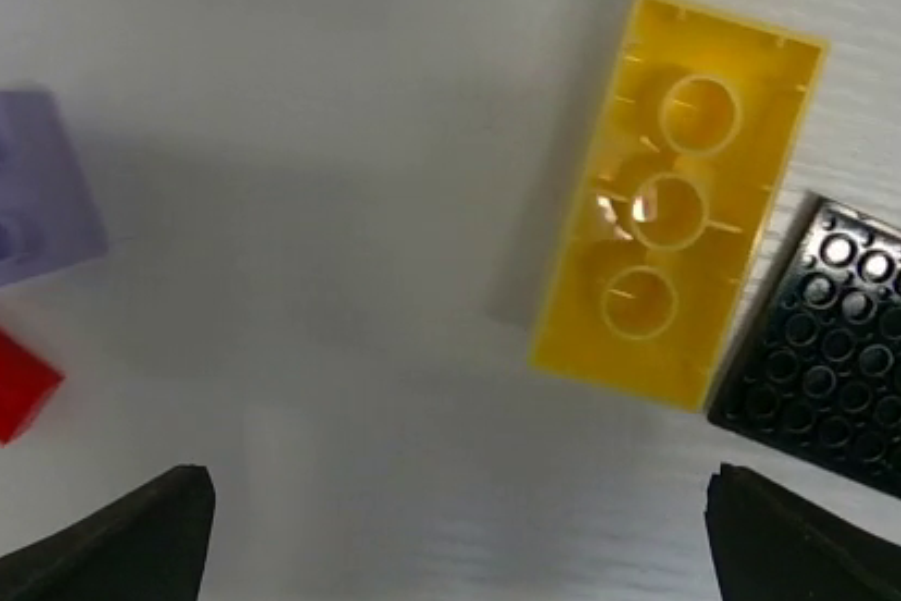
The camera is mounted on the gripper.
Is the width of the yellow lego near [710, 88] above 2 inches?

No

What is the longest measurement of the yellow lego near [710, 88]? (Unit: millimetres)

around 62 millimetres

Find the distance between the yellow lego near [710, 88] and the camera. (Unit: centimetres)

It's 13.5 centimetres away.

